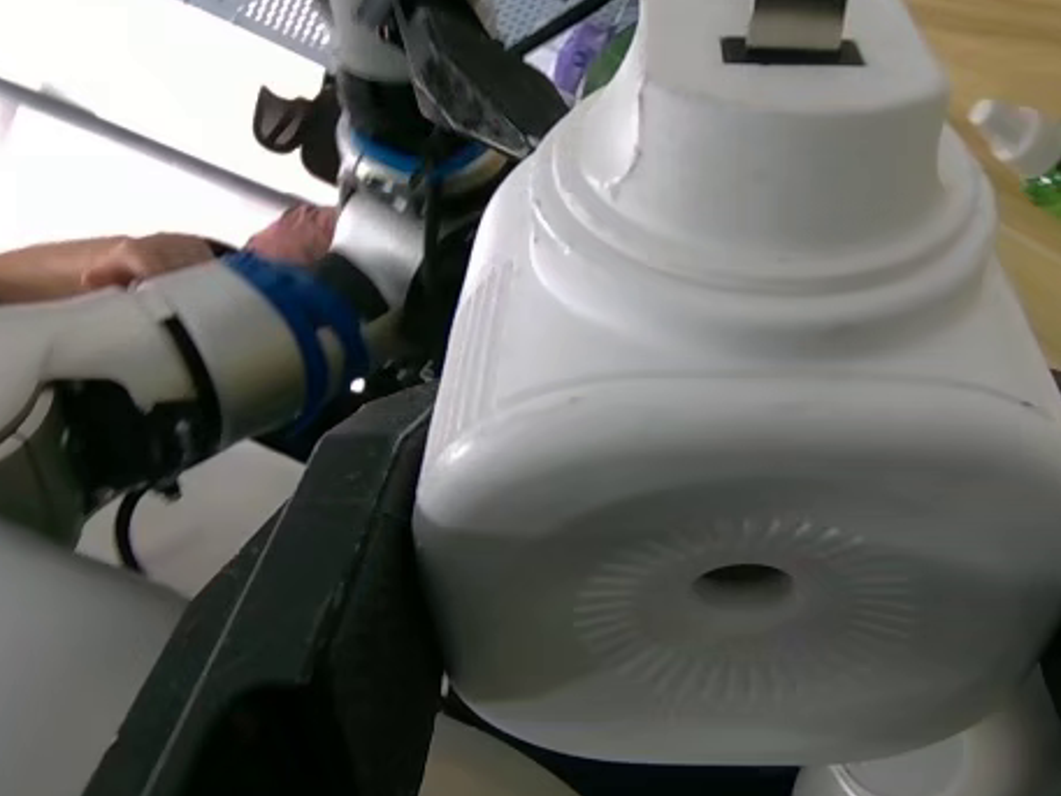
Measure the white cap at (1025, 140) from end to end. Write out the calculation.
True size ≈ 4.8 cm
Edge pixels: (971, 110), (1060, 160)
Size in pixels = √((1060 − 971)² + (160 − 110)²) = 102 px
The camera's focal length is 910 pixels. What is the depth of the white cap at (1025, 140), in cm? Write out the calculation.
Depth = focal length × true size / size in pixels = 910 × 4.8 / 102 = 42.8 cm
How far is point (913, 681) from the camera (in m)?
0.084
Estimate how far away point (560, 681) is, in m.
0.083
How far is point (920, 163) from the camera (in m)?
0.065
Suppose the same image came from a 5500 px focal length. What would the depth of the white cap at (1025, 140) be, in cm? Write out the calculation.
Depth = focal length × true size / size in pixels = 5500 × 4.8 / 102 = 258.8 cm
